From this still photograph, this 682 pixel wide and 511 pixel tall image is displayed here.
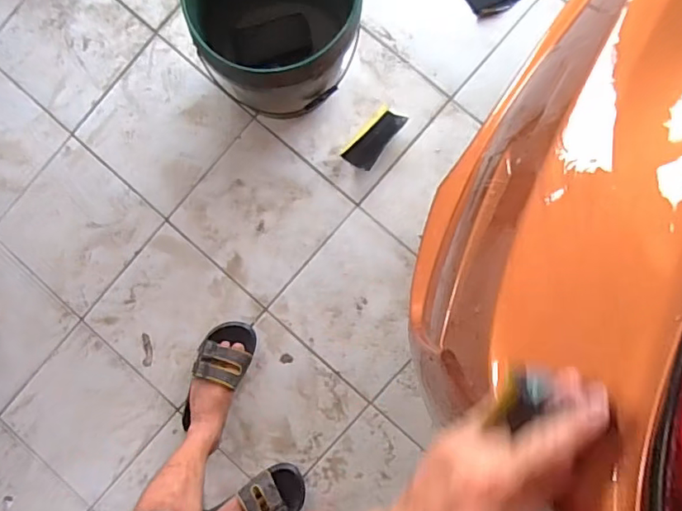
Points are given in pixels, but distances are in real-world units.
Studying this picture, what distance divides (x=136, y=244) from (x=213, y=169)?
24.4 centimetres

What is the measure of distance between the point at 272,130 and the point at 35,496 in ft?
3.283

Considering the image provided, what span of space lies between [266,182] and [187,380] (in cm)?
47.4

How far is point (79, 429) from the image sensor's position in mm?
1151

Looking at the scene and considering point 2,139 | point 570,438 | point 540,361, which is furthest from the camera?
point 2,139

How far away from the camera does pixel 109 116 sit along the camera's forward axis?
45.15 inches

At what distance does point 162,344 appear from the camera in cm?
114.8

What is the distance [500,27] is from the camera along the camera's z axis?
1169 millimetres

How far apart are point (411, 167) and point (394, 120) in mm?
105

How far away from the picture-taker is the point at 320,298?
45.58 inches

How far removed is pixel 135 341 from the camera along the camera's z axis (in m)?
1.141

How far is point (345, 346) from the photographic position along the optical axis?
115.7 cm

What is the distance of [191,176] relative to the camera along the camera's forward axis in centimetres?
114.9

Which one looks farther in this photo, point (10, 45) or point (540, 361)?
point (10, 45)

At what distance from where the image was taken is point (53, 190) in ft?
3.774

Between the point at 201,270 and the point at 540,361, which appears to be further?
the point at 201,270

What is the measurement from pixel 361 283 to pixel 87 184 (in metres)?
0.660

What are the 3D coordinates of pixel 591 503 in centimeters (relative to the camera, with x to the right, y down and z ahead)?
(16.3, 16.5, 37.7)

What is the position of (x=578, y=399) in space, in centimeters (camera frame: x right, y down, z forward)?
(15.8, 9.8, 38.5)

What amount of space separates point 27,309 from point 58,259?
13.9 centimetres

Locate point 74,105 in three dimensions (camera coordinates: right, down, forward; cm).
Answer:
(-61.6, -34.8, 115.4)

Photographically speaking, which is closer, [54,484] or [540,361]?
[540,361]

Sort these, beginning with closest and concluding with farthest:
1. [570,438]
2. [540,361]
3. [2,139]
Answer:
[570,438] → [540,361] → [2,139]
